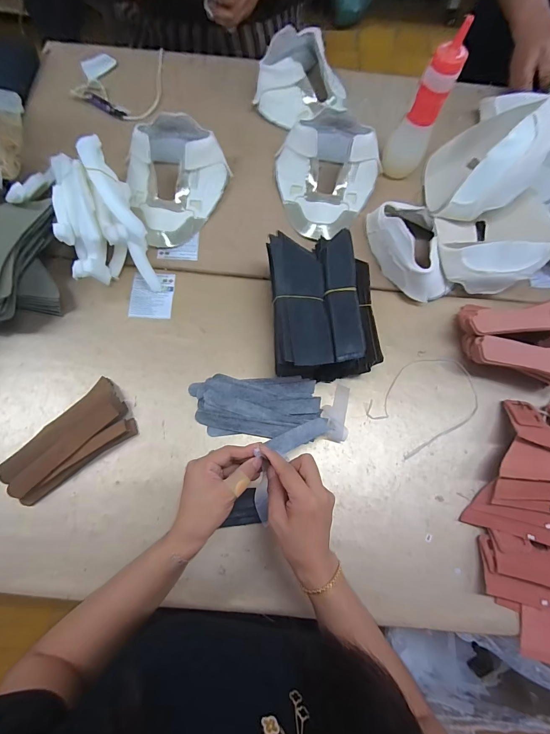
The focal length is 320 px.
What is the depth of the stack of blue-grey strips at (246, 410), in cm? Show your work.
Edge pixels: (189, 393), (320, 400)
True span ≈ 20.4 cm
Apparent span = √((320 − 189)² + (400 − 393)²) = 131 px
Distance = focal length × true span / apparent span = 320 × 20.4 / 131 = 49.8 cm
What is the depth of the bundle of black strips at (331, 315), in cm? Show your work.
Edge pixels: (341, 230), (341, 378)
True span ≈ 22.9 cm
Apparent span = 378 − 230 = 148 px
Distance = focal length × true span / apparent span = 320 × 22.9 / 148 = 49.5 cm
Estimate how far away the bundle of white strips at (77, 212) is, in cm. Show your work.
Edge pixels: (60, 153), (155, 291)
True span ≈ 27.2 cm
Apparent span = √((155 − 60)² + (291 − 153)²) = 168 px
Distance = focal length × true span / apparent span = 320 × 27.2 / 168 = 51.8 cm
